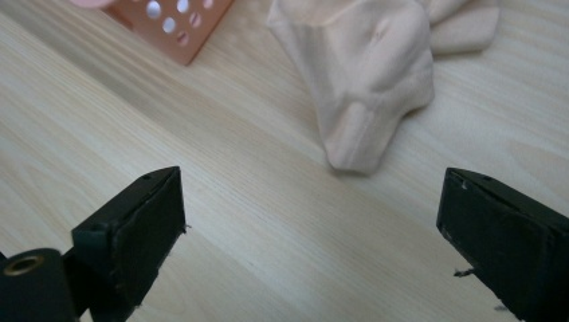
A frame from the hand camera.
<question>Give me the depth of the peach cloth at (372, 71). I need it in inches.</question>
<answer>6.2 inches</answer>
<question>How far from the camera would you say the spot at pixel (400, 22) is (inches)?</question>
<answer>5.9 inches</answer>
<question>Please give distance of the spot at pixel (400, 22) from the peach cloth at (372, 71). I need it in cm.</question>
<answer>2.8 centimeters</answer>
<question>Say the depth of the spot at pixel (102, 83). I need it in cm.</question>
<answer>23.0 centimeters</answer>
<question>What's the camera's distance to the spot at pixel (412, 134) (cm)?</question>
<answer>17.4 centimeters</answer>
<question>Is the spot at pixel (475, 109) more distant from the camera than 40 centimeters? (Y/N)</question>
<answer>N</answer>
